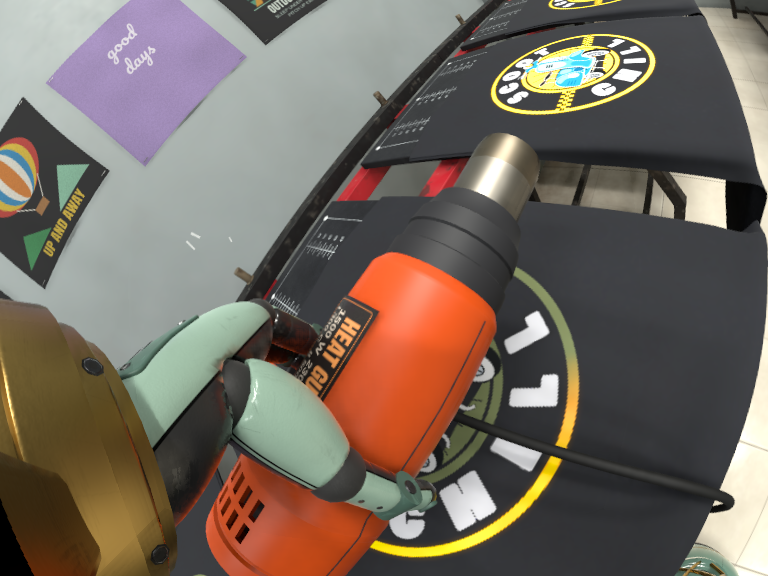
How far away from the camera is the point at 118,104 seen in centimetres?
42.0

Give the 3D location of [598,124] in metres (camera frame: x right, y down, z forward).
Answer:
(0.253, -0.193, 0.292)

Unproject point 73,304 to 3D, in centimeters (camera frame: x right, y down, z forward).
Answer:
(-63.5, 3.4, 44.9)

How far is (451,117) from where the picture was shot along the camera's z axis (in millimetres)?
512

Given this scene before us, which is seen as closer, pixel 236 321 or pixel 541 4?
pixel 236 321

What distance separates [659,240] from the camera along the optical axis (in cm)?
19.5

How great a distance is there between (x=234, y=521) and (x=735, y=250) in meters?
0.360

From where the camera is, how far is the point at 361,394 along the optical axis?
0.338 feet

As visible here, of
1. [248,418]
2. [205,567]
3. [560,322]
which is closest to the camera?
[248,418]

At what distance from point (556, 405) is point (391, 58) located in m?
0.952

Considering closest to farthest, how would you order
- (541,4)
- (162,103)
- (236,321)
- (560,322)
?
(236,321), (560,322), (162,103), (541,4)

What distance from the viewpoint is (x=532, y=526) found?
0.517 feet

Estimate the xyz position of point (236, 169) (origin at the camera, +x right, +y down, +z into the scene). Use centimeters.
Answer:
(-31.8, -25.6, 62.1)

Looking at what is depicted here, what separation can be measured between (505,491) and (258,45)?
0.876 meters

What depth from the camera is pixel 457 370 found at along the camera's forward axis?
11.1cm

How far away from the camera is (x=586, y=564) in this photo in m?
0.120

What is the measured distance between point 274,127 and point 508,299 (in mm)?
640

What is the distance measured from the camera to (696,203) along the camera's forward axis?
2.596 feet

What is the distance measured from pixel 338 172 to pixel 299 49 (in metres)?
0.346

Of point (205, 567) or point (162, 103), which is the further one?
point (162, 103)

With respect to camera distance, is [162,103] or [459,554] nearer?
[459,554]

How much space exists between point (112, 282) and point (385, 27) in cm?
96.4

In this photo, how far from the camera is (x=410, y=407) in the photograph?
0.104 metres
